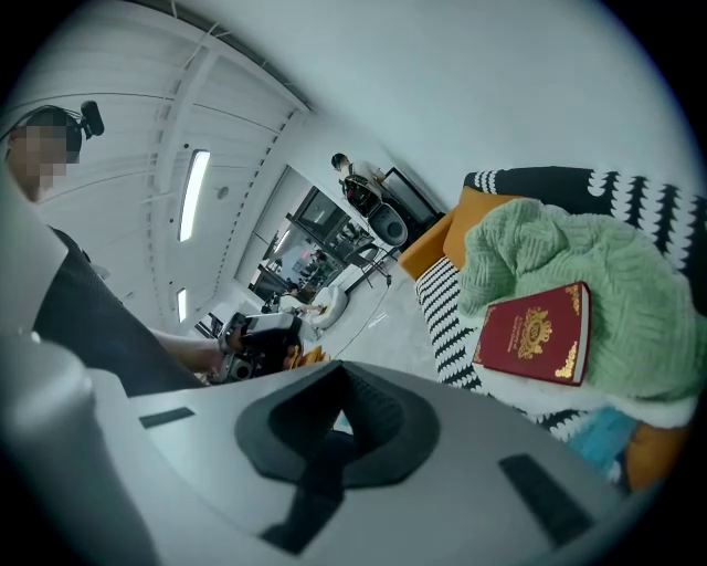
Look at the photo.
distance camera to pixel column 363, row 262	8 feet
distance camera to pixel column 478, row 345	1 foot
distance camera to pixel column 330, row 292	11 feet
distance camera to pixel column 347, row 331	8 feet
